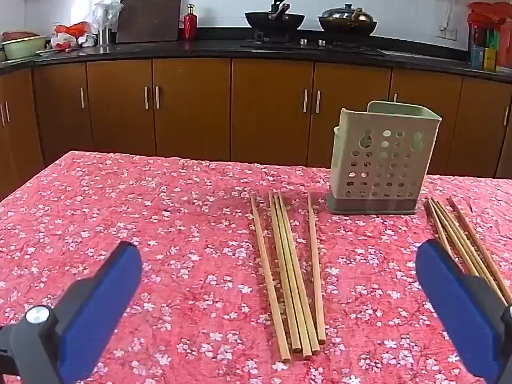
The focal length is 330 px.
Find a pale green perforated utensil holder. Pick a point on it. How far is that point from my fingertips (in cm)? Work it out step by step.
Where the fingertips would meet: at (280, 238), depth ≈ 13.1 cm
Pale green perforated utensil holder: at (382, 162), depth ≈ 39.9 cm
Forward = object depth - fingertip depth = 39.9 - 13.1 = 26.8 cm
Right of the fingertips ≈ 12.6 cm
Down from the fingertips ≈ -2.2 cm
Total distance = sqrt(forward^2 + right^2 + down^2) = sqrt(26.8^2 + 12.6^2 + (-2.2)^2) = 29.7 cm
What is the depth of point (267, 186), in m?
0.485
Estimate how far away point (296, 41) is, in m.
1.642
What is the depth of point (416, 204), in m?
0.452
